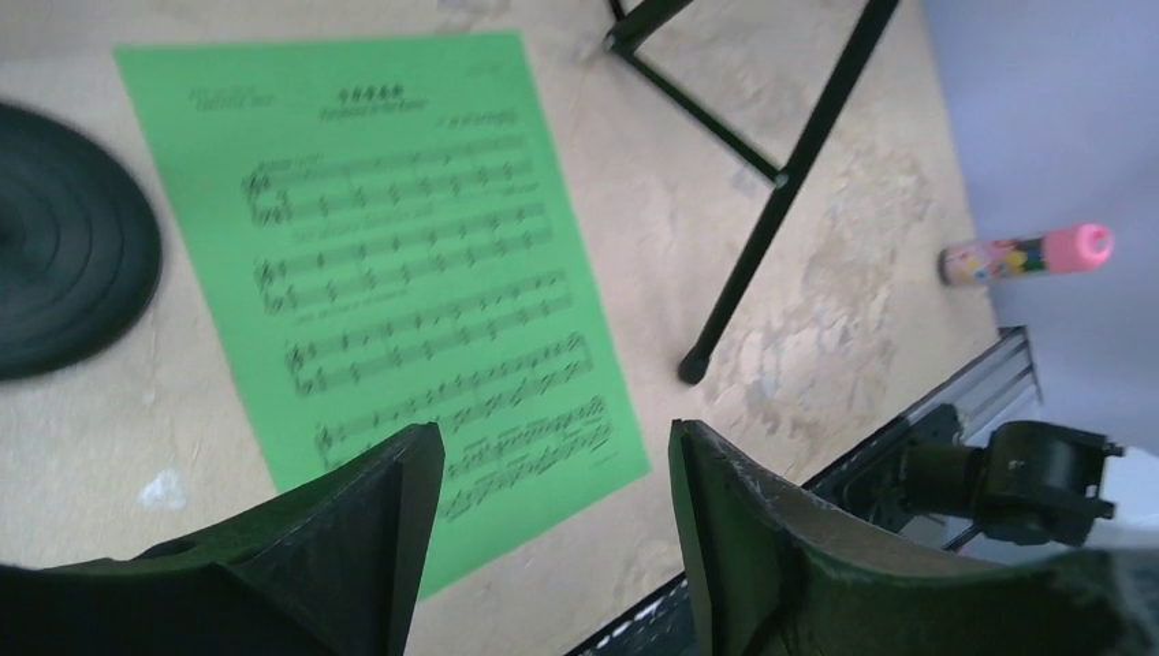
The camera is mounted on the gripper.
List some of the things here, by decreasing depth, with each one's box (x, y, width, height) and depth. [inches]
1. pink capped bottle: [939, 224, 175, 62], 20.0 in
2. black metal stand: [604, 0, 294, 384], 14.4 in
3. green sheet music: [116, 34, 532, 560], 12.3 in
4. black round disc: [0, 104, 161, 276], 9.3 in

